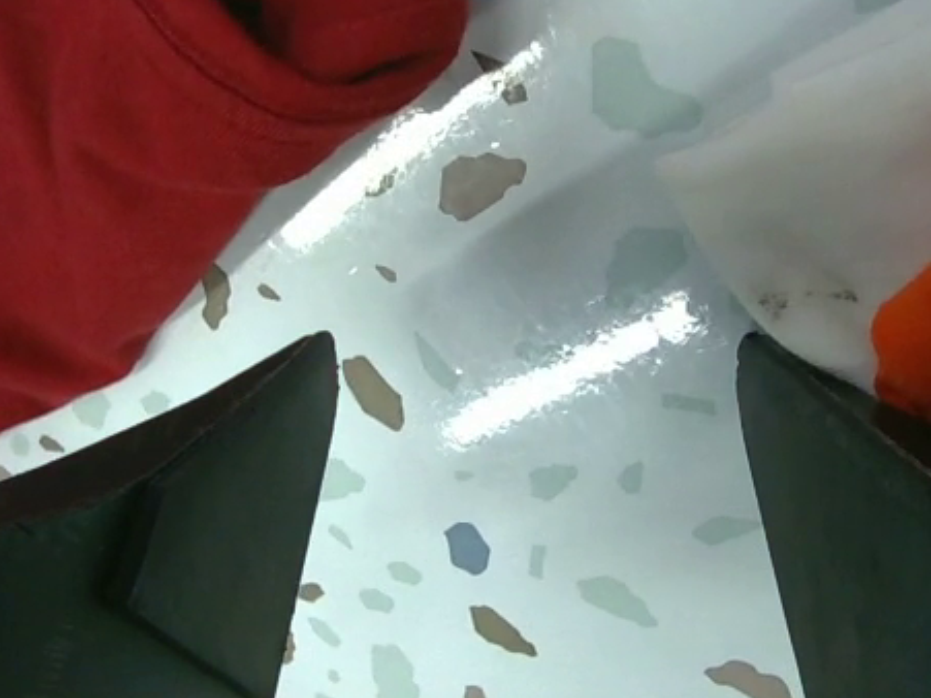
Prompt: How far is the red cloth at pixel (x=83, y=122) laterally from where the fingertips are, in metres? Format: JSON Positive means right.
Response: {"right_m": -0.088}

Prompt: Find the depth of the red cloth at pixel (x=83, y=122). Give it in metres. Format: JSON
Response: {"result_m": 0.156}

